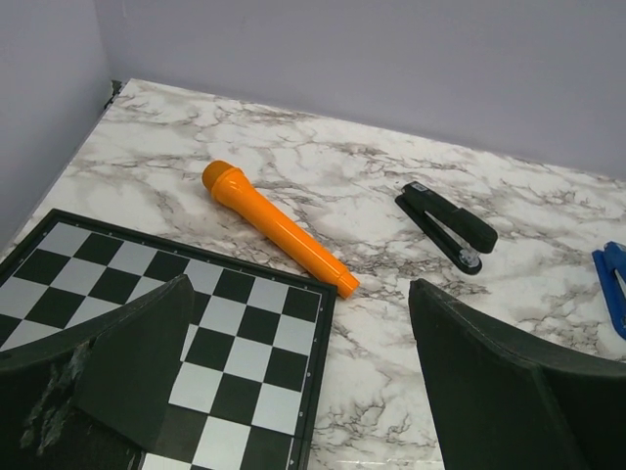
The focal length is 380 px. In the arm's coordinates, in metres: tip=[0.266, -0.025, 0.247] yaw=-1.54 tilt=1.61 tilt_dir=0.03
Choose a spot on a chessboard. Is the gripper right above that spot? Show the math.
Chessboard: at (242, 406)
Where the gripper would land: (255, 439)
Offset right in the image ≈ -0.013 m
Offset up in the image ≈ 0.024 m
Image right, in the arm's axes = (cos(yaw), sin(yaw)) = (cos(-1.54), sin(-1.54)) = (0.031, -1.000)
Image up, in the arm's axes = (-sin(yaw), cos(yaw)) = (1.000, 0.031)
Move = offset right · image right + offset up · image up = -0.013 · (0.031, -1.000) + 0.024 · (1.000, 0.031) = (0.024, 0.014) m
Goal = tip + move = (0.266, -0.025) + (0.024, 0.014) = (0.290, -0.011) m
Length of the move = √(0.024² + 0.014²) = 0.028 m
Lined up (within 0.02 m)? 0.028 ≥ 0.02, so no
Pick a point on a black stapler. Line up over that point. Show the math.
Black stapler: at (423, 205)
Where the gripper would land: (255, 439)
Offset right in the image ≈ 0.196 m
Offset up in the image ≈ 0.298 m
Image right, in the arm's axes = (cos(yaw), sin(yaw)) = (cos(-1.54), sin(-1.54)) = (0.031, -1.000)
Image up, in the arm's axes = (-sin(yaw), cos(yaw)) = (1.000, 0.031)
Move = offset right · image right + offset up · image up = 0.196 · (0.031, -1.000) + 0.298 · (1.000, 0.031) = (0.304, -0.187) m
Goal = tip + move = (0.266, -0.025) + (0.304, -0.187) = (0.570, -0.212) m
Length of the move = √(0.304² + (-0.187)²) = 0.357 m
Lined up already (within 0.02 m)? 0.357 ≥ 0.02, so no
